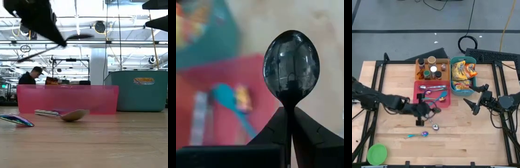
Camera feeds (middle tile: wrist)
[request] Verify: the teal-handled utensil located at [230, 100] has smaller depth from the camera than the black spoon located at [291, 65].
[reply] Nope
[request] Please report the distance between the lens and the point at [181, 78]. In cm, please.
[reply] Roughly 30.4 cm
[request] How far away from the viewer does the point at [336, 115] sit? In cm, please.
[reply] Roughly 22.4 cm
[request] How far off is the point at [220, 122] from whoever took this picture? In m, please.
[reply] Roughly 0.293 m
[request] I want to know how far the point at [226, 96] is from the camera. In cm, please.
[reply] Roughly 30.8 cm
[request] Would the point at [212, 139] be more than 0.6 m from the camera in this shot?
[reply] Nope
